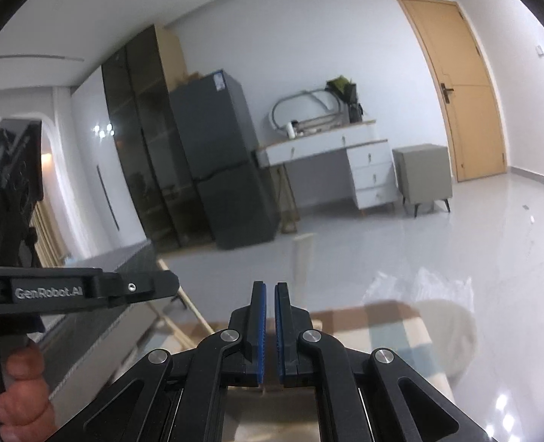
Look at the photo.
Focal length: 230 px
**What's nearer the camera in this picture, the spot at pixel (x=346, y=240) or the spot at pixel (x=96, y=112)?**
The spot at pixel (x=346, y=240)

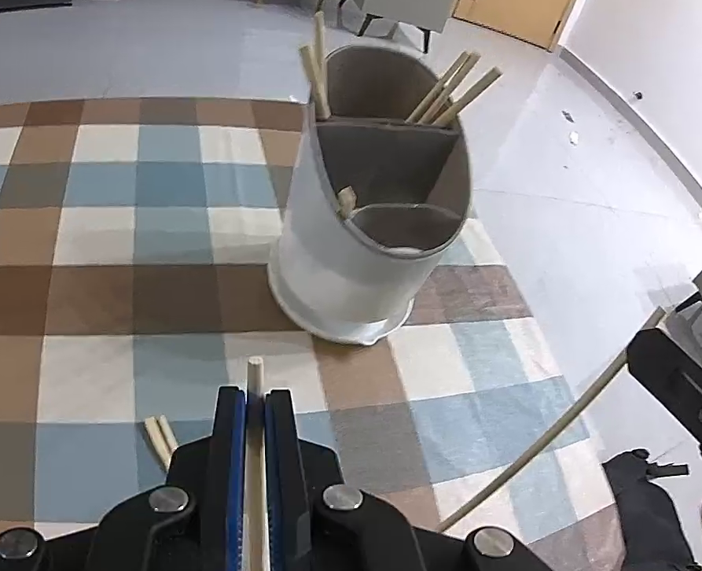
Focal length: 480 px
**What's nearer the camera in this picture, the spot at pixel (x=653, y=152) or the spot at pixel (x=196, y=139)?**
The spot at pixel (x=196, y=139)

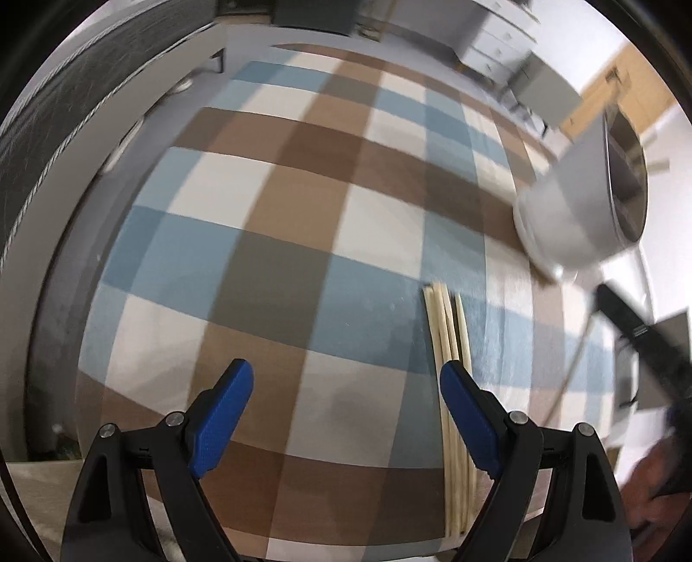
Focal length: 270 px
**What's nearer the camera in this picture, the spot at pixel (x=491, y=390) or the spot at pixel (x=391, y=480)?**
The spot at pixel (x=391, y=480)

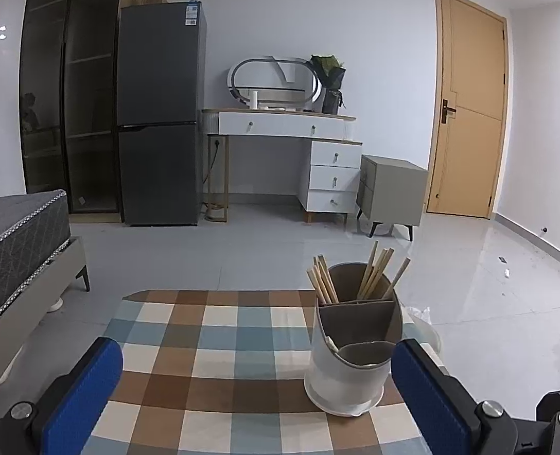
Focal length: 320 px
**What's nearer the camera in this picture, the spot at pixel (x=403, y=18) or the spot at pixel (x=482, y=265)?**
The spot at pixel (x=482, y=265)

